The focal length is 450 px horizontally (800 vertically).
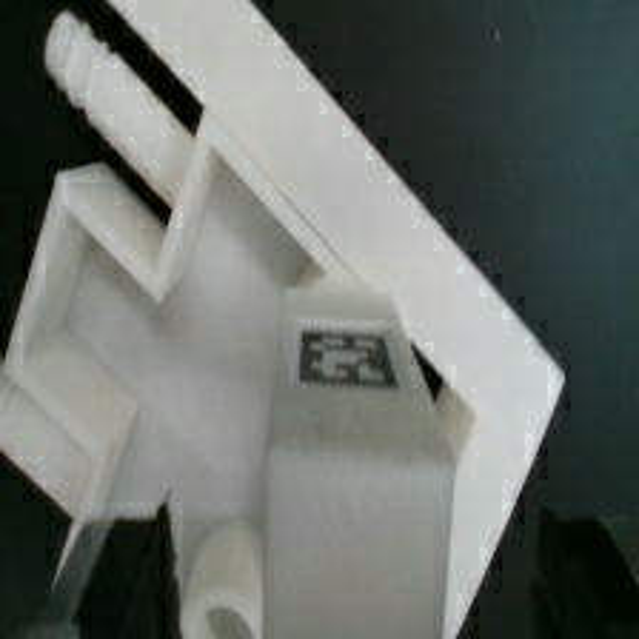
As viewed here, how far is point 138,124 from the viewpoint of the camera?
0.459 feet

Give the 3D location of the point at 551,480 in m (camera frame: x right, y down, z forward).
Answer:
(0.088, 0.036, 0.175)

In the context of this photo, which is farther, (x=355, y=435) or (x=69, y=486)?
(x=69, y=486)

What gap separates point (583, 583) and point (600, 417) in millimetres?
119

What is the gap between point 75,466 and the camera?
0.487ft

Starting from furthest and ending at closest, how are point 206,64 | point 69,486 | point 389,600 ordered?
point 69,486, point 206,64, point 389,600

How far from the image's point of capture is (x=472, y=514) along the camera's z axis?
5.72 inches

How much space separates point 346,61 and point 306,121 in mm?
34

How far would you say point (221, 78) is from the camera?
0.13 metres

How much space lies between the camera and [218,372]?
0.17m

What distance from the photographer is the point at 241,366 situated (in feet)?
0.54

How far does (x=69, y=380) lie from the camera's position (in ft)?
0.48

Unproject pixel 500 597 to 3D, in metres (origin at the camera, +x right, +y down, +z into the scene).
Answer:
(0.071, 0.064, 0.181)

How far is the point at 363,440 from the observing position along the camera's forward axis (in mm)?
74

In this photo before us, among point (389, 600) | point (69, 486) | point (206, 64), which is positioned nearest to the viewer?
point (389, 600)

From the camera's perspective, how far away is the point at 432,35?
0.15 metres

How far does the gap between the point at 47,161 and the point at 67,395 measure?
4.7 cm

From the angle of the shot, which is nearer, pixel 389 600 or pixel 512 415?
pixel 389 600

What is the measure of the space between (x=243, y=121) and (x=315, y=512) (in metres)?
0.08

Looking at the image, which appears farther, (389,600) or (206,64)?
(206,64)

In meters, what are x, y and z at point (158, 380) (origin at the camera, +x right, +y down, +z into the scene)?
(-0.061, 0.014, 0.166)

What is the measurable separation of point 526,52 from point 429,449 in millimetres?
116

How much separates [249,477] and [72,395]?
62mm
